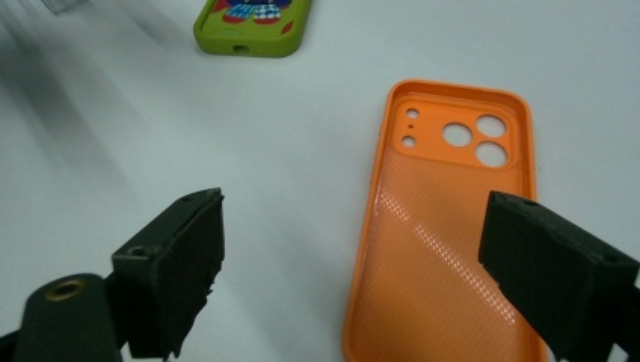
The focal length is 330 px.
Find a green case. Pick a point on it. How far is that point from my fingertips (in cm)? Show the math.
Where the fingertips would meet: pixel (345, 206), depth ≈ 11.2 cm
Green case: pixel (249, 27), depth ≈ 22.4 cm
Ahead = object depth - fingertip depth = 22.4 - 11.2 = 11.2 cm
Right of the fingertips ≈ -5.7 cm
Down from the fingertips ≈ -11.4 cm
Total distance = √(ahead² + right² + down²) = √(11.2² + (-5.7)² + (-11.4)²) = 17.0 cm
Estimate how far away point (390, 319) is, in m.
0.138
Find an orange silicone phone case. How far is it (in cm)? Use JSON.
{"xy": [429, 312], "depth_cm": 13.8}
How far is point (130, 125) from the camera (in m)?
0.203
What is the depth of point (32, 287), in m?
0.157
